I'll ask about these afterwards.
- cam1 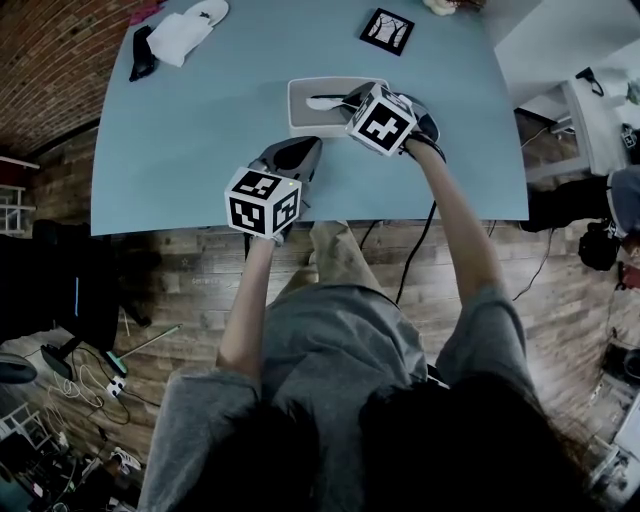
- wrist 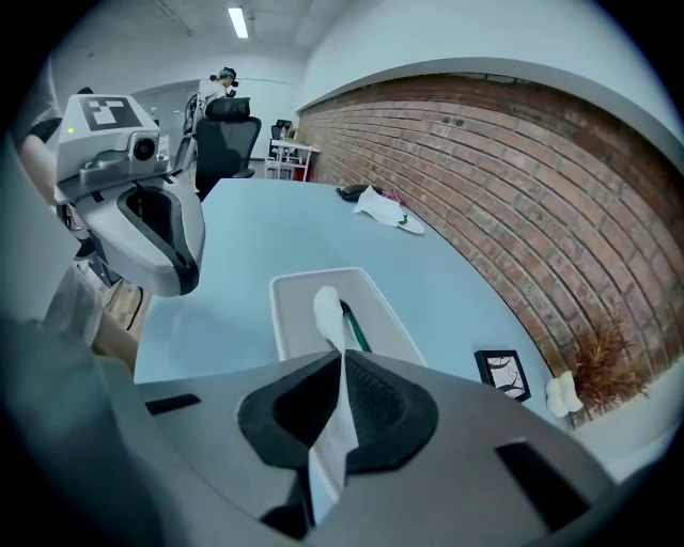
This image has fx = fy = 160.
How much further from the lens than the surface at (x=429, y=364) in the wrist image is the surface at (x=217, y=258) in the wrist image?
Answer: By about 3.6cm.
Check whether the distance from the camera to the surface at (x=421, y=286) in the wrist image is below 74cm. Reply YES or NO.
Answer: YES
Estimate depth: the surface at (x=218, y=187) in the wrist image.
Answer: The depth is 42.5cm.
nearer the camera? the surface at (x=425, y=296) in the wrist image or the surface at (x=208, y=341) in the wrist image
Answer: It's the surface at (x=208, y=341) in the wrist image.
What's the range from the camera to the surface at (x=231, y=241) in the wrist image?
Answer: The depth is 26.8cm.
